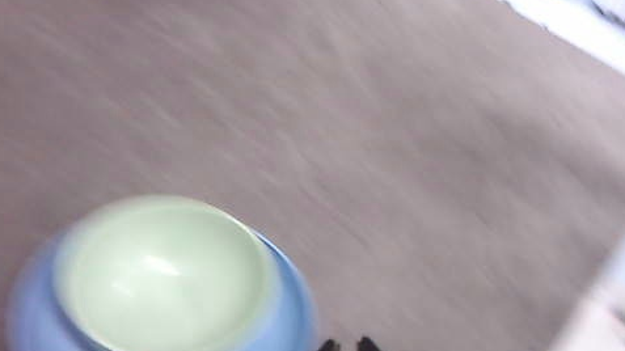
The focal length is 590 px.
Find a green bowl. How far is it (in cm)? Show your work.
Pixel: (165, 282)
Endpoints: (97, 348), (229, 216)
Size in pixels = √((229 - 97)² + (348 - 216)²) = 187 px
True size ≈ 13.6 cm
Distance = focal length × true size / size in pixels = 590 × 13.6 / 187 = 42.9 cm
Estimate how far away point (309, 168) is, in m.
0.609
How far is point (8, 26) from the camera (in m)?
0.651
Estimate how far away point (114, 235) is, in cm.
44.4
